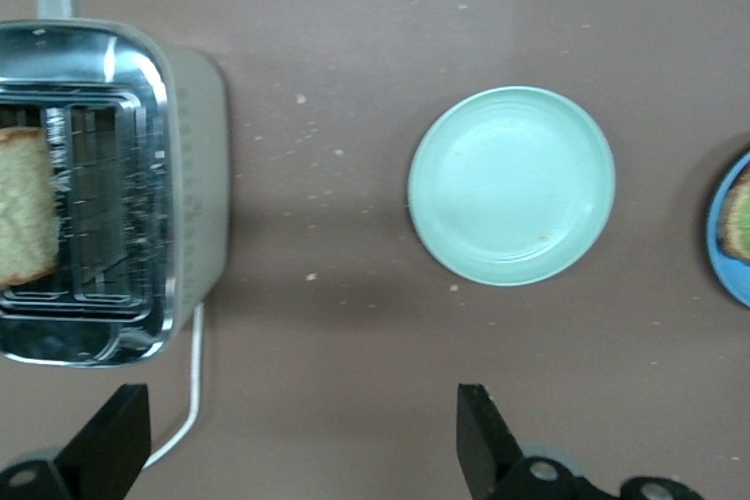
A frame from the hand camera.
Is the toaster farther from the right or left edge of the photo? right
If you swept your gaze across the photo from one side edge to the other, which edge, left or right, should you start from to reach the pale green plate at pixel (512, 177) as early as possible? right
